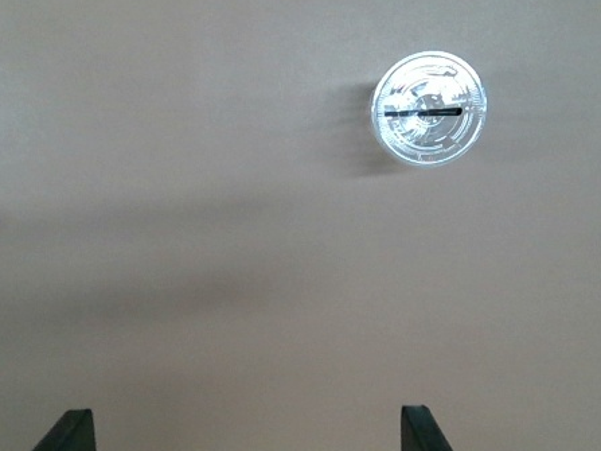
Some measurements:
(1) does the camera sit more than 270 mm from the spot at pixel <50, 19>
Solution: yes
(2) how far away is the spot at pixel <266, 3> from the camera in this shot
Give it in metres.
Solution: 0.562 m
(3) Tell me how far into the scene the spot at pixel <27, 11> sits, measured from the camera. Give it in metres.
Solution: 0.562 m
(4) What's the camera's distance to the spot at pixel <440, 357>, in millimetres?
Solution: 640 mm
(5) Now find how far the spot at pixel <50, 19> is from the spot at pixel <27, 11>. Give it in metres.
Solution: 0.027 m
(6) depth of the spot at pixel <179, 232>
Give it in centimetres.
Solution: 60.9 cm
